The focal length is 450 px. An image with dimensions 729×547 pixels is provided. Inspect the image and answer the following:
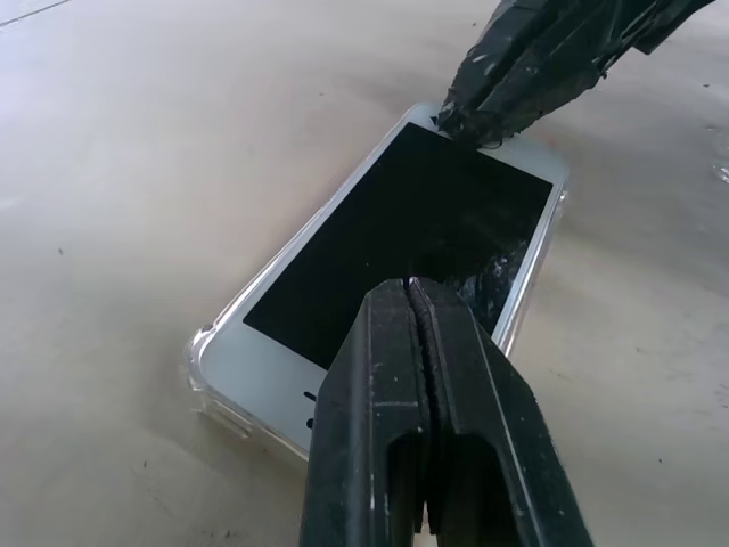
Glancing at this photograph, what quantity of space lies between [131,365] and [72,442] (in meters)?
0.019

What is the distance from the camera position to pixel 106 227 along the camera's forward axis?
12.1 centimetres

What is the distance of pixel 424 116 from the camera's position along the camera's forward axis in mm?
152

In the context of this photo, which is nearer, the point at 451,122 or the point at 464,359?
the point at 464,359

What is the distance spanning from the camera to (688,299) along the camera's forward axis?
5.40 inches

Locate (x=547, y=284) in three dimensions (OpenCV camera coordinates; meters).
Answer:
(0.054, 0.003, 0.132)

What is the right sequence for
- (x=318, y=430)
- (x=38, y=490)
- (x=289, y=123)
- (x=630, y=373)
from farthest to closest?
1. (x=289, y=123)
2. (x=630, y=373)
3. (x=38, y=490)
4. (x=318, y=430)

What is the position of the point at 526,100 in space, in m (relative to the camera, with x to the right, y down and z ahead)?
(0.045, -0.048, 0.123)

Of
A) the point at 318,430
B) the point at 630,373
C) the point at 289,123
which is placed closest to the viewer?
the point at 318,430

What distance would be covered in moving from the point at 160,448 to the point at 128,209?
6.9 centimetres

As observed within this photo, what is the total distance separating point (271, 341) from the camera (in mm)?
97

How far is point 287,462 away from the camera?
0.091 m

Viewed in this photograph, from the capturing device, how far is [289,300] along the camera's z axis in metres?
0.104

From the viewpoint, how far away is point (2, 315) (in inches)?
4.02

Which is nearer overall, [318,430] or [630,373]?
[318,430]

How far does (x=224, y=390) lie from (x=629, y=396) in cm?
9.9

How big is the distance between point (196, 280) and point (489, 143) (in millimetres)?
98

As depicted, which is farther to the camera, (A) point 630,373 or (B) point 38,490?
(A) point 630,373

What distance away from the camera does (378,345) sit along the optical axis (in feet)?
0.227

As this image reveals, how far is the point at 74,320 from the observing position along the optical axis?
0.104m

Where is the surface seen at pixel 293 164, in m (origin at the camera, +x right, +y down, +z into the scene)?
(-0.023, -0.036, 0.146)

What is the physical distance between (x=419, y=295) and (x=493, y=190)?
0.067 m
